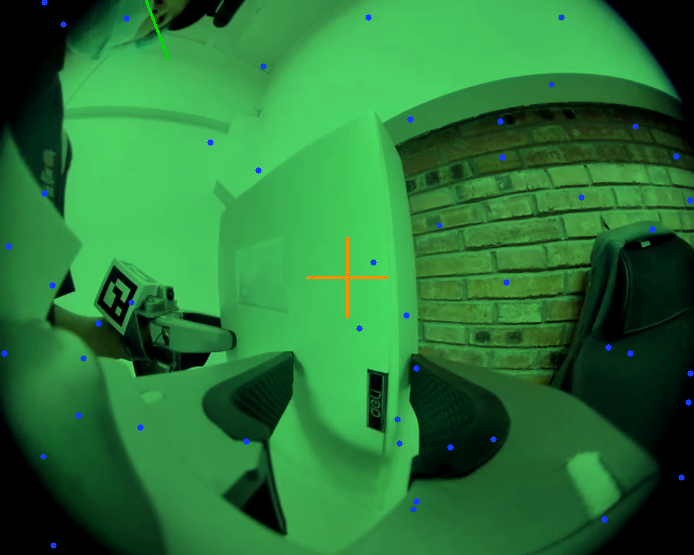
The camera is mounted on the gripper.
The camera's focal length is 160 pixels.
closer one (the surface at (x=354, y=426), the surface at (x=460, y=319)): surface at (x=354, y=426)
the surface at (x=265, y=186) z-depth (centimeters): 11.1
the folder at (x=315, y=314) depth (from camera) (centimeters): 8.7
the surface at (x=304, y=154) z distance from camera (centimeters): 9.5
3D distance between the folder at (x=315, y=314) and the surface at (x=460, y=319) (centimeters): 39.8
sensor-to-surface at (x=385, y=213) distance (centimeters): 7.0
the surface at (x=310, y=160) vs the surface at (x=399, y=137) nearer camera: surface at (x=310, y=160)
